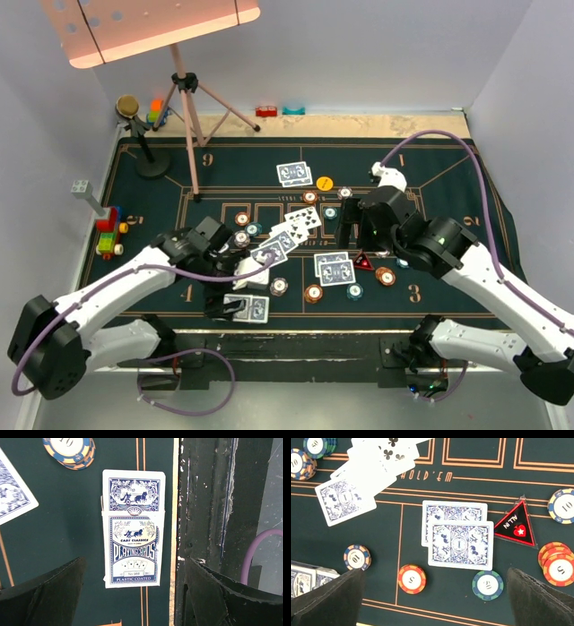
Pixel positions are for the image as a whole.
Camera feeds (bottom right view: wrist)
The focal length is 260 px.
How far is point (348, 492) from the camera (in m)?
0.38
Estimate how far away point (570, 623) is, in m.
0.08
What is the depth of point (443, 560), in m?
0.35
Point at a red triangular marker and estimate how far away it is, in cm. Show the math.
Location: (516, 524)
Opposite edges: (494, 529), (530, 521)
Size in pixels = sqrt((530 - 494)**2 + (529 - 521)**2) = 37 px
True size ~ 4.5 cm
Distance = focal length * true size / size in pixels = 260 * 4.5 / 37 = 31.6 cm
